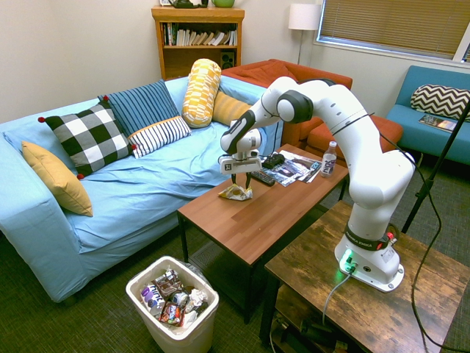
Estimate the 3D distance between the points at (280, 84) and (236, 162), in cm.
49.0
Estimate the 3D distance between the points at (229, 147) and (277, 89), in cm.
31.9
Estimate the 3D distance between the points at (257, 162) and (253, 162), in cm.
1.8
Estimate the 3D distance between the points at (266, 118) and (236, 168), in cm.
38.1
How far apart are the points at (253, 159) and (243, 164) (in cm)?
5.2
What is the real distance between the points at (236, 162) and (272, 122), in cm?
34.9
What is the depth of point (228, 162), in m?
1.353
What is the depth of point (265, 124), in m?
1.075
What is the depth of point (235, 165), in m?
1.365
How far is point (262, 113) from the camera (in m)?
1.041
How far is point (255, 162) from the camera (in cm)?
137.6
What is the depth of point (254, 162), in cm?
137.6
